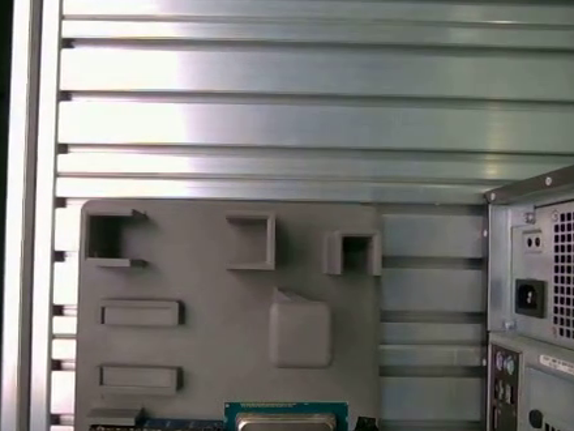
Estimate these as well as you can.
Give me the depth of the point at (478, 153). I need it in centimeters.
Approx. 39.7 cm

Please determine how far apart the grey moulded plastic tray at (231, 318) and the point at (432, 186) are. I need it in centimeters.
Approx. 17.7 cm

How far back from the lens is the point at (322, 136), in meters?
Approx. 0.391 m

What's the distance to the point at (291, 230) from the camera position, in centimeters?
Approx. 37.7 cm

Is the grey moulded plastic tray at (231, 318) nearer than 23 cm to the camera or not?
No

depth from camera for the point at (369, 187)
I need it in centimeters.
Approx. 39.0 cm

